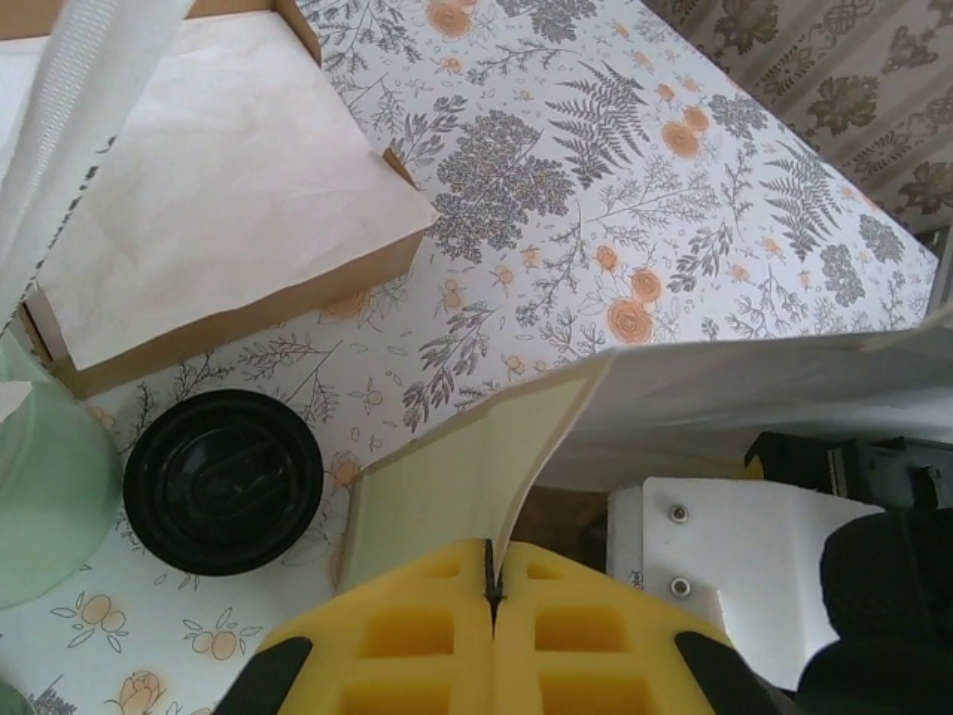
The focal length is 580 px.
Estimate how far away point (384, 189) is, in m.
0.349
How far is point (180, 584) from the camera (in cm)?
29.0
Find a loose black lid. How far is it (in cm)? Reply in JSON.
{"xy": [224, 481], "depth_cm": 29.5}
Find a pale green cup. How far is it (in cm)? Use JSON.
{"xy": [45, 477], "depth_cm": 19.4}
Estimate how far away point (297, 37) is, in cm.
38.4
